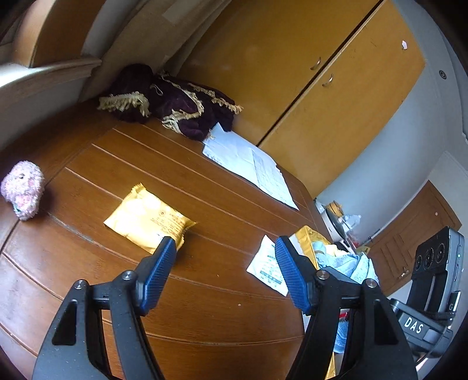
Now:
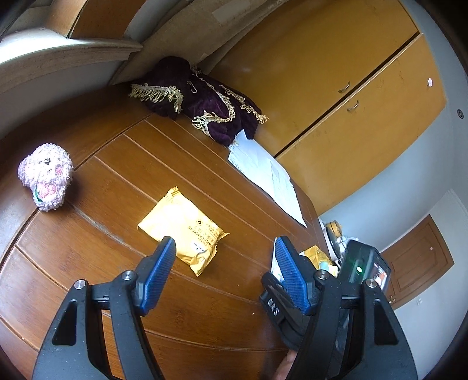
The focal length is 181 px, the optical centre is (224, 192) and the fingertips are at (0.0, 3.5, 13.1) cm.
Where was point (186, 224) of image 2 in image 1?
[148, 216]
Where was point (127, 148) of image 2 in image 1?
[95, 155]
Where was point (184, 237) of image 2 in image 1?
[146, 229]
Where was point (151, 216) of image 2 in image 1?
[115, 213]
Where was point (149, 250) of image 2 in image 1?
[116, 246]
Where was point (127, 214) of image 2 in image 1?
[95, 214]
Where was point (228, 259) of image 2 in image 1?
[204, 249]
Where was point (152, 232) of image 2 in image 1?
[117, 228]
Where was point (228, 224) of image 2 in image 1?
[203, 214]
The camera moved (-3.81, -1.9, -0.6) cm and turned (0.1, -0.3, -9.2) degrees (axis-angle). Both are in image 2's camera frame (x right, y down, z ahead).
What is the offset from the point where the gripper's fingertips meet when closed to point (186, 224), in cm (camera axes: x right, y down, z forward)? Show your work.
Match in image 1: (148, 216)
Lens distortion: too large to triangulate
Estimated depth ~ 16.6 cm
Right of the camera ~ -3.6 cm
Down from the camera ~ 3.1 cm
Offset = (right, down, depth) - fingertips = (-3.6, 3.1, 16.6) - (0.0, 3.5, 13.1) = (-3.6, -0.4, 3.5) cm
Between the fingers? no
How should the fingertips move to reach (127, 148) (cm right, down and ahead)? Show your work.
Match in image 1: (95, 155)
Lens distortion: too large to triangulate
Estimated depth ~ 19.9 cm
Right of the camera ~ -12.2 cm
Down from the camera ~ -5.5 cm
Offset = (right, down, depth) - fingertips = (-12.2, -5.5, 19.9) - (0.0, 3.5, 13.1) = (-12.2, -9.0, 6.8) cm
Between the fingers? no
